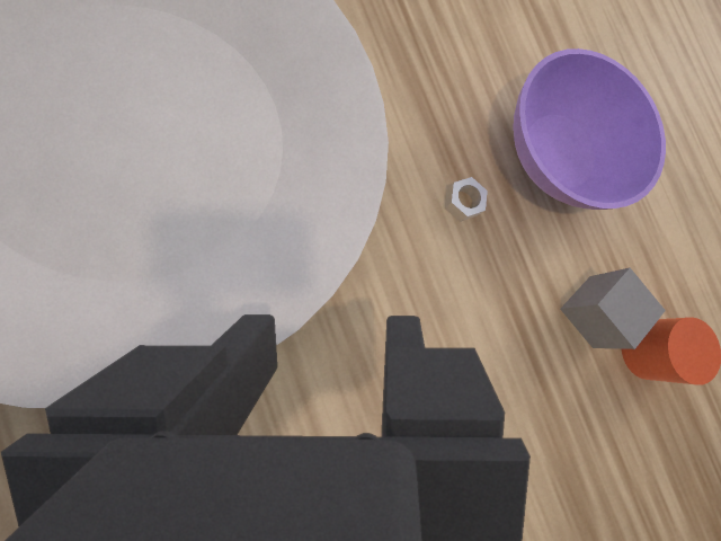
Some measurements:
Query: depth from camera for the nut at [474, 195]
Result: The nut at [474, 195] sits about 21.7 centimetres away.
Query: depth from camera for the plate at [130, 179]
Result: The plate at [130, 179] sits about 18.9 centimetres away.
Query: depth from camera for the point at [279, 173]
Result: The point at [279, 173] sits about 20.1 centimetres away.
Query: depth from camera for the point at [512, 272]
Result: The point at [512, 272] sits about 21.8 centimetres away.
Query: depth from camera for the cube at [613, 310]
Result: The cube at [613, 310] sits about 19.2 centimetres away.
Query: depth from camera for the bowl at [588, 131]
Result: The bowl at [588, 131] sits about 23.7 centimetres away.
